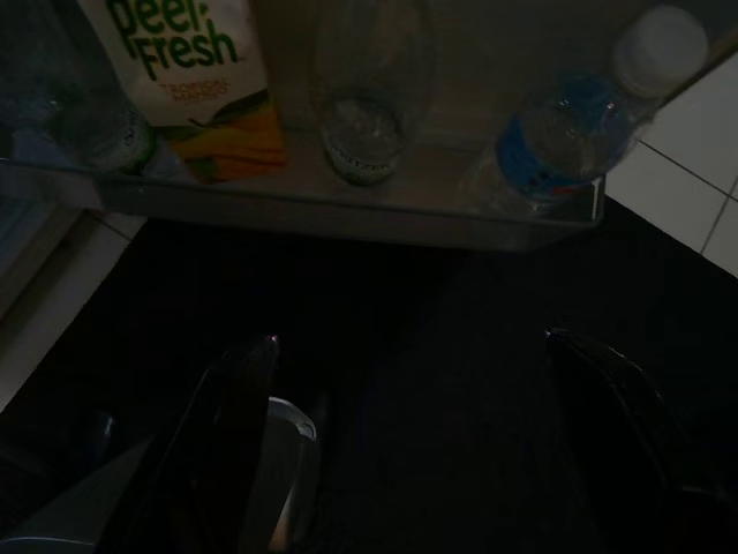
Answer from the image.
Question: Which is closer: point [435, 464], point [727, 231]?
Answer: point [435, 464]

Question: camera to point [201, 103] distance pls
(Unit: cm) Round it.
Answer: 23

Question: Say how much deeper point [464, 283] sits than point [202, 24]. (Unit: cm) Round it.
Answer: 45

